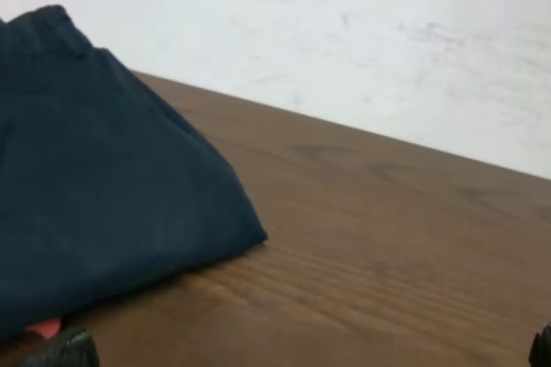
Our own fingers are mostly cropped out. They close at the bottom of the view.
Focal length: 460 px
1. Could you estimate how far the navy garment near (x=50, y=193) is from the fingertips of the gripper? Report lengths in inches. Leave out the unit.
8.5
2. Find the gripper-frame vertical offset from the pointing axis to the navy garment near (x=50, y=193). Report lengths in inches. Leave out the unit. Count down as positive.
1.6
